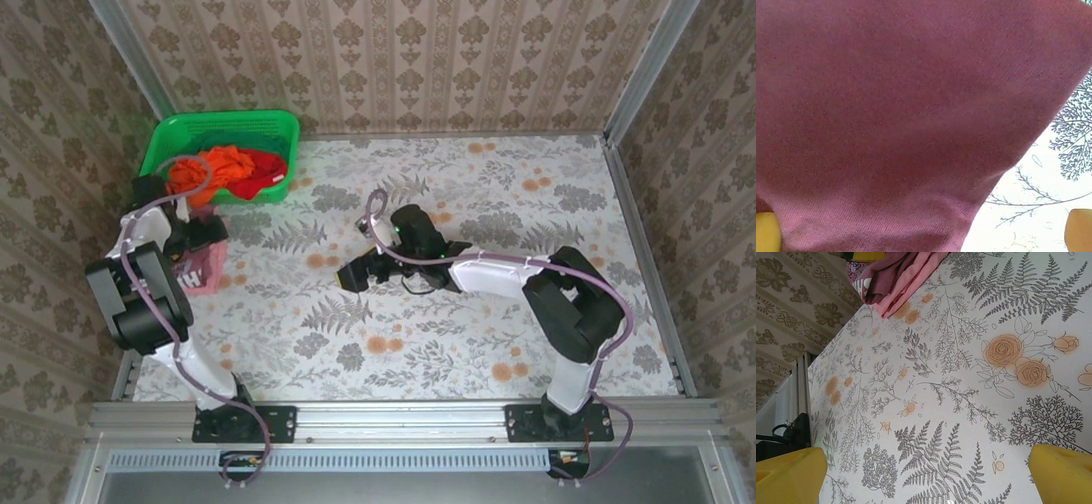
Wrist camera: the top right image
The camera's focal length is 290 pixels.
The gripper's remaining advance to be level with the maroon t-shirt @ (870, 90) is 3.7 cm.
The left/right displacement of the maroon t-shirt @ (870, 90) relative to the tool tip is 2.0 cm left.
